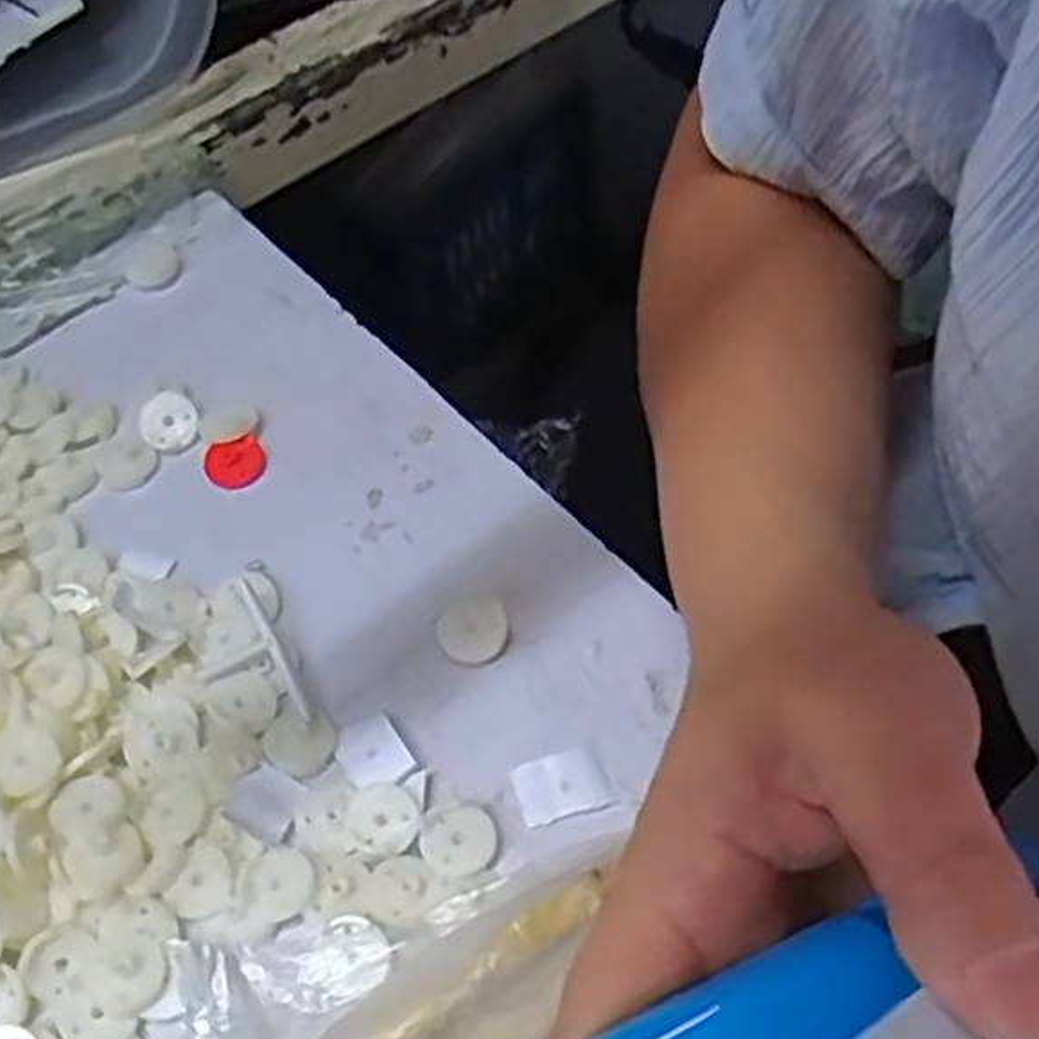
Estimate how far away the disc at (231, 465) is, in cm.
41.5
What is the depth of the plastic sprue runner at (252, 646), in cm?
36.2
